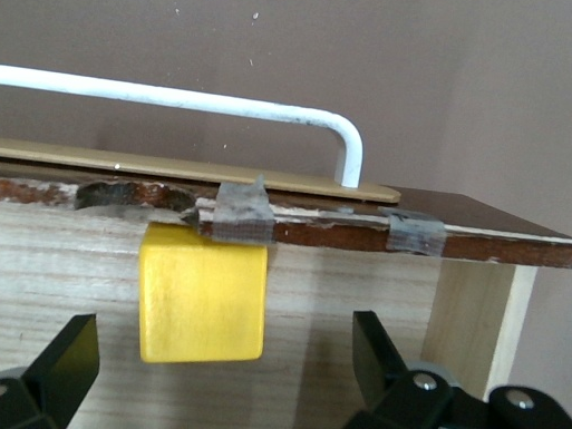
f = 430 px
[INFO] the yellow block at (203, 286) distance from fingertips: 16 mm
